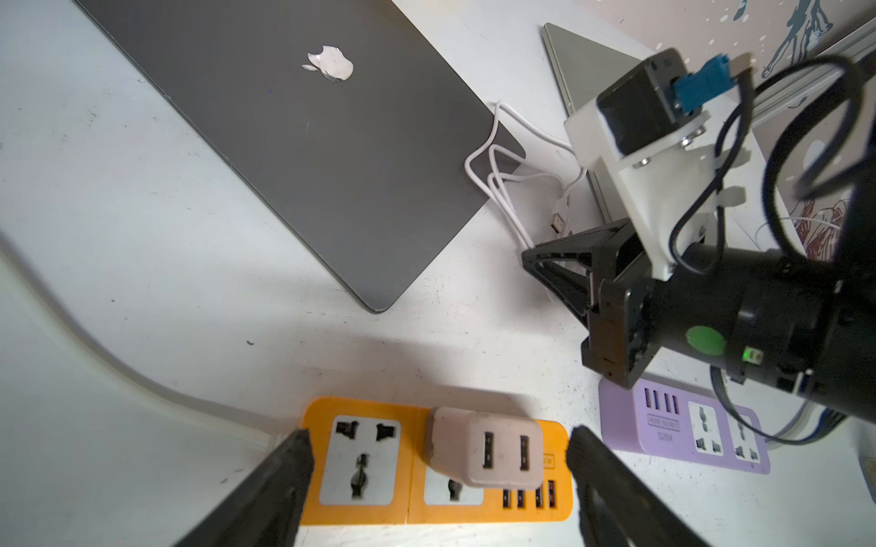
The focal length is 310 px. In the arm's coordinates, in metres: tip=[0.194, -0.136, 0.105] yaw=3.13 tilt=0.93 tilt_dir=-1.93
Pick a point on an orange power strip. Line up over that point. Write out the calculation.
Orange power strip: pixel (365, 411)
Spot straight below the gripper: (380, 426)
Offset right in the picture ~ -0.008 m
Offset up in the picture ~ 0.007 m
Picture right, in the arm's axes = (cos(yaw), sin(yaw)) = (cos(3.13), sin(3.13)) = (-1.000, 0.012)
Picture up, in the arm's axes = (-sin(yaw), cos(yaw)) = (-0.012, -1.000)
Move = offset right * picture right + offset up * picture up = -0.008 * (-1.000, 0.012) + 0.007 * (-0.012, -1.000) = (0.008, -0.007) m
New position = tip + move = (0.194, -0.136) + (0.008, -0.007) = (0.202, -0.143) m
Distance to move = sqrt(0.008**2 + (-0.007)**2) = 0.011 m
Lined up before the move (within 0.02 m)? 0.011 < 0.02, so yes
